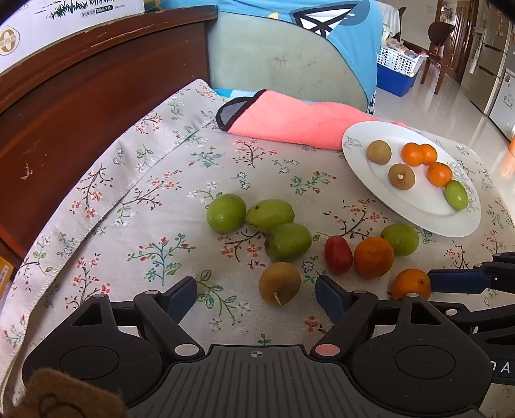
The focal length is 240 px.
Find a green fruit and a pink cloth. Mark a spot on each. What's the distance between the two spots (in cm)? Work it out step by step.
Green fruit: at (228, 209), depth ≈ 18.5 cm
Pink cloth: at (277, 116), depth ≈ 28.2 cm
Difference in the image plane ≈ 13.2 cm
Depth difference = 28.2 − 18.5 = 9.7 cm
Total distance = √(difference in the image plane² + depth difference²) = √(13.2² + 9.7²) = 16.4 cm
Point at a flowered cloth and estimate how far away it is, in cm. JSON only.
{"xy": [135, 213], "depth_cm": 21.3}
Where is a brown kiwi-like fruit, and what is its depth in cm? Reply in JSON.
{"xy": [401, 176], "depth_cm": 21.1}
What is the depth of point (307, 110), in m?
0.292
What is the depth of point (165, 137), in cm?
27.9
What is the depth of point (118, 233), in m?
0.199
